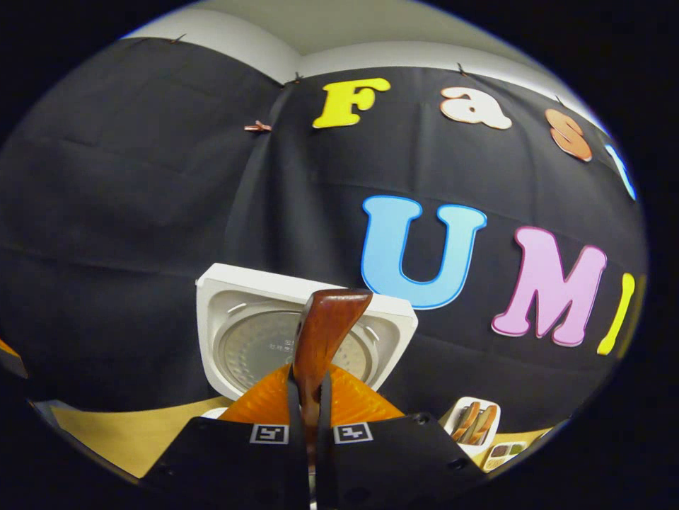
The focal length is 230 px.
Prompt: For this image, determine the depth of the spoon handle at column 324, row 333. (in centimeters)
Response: 10.1 centimeters

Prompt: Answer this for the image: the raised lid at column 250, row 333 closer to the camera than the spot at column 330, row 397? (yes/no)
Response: no

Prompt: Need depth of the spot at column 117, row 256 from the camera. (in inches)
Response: 19.7 inches

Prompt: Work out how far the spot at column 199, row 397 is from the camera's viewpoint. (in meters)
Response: 0.744 meters

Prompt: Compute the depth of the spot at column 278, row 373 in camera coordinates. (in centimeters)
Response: 11.1 centimeters

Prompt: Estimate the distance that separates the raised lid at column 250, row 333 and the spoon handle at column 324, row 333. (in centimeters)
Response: 17.2 centimeters

